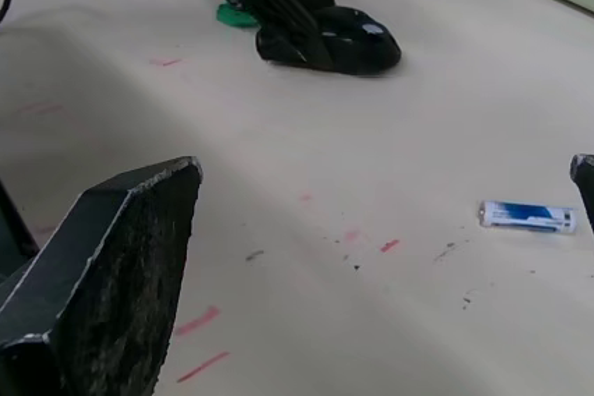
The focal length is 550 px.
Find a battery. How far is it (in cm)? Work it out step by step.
Position in the image: (497, 214)
Endpoints: (478, 212), (575, 221)
Span in pixels = √((575 − 478)² + (221 − 212)²) = 97 px
Physical span ≈ 5.0 cm
Distance = focal length × physical span ÷ span in pixels = 550 × 5.0 ÷ 97 = 28.4 cm
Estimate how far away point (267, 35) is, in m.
0.39
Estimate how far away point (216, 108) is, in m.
0.36
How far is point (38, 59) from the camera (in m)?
0.40
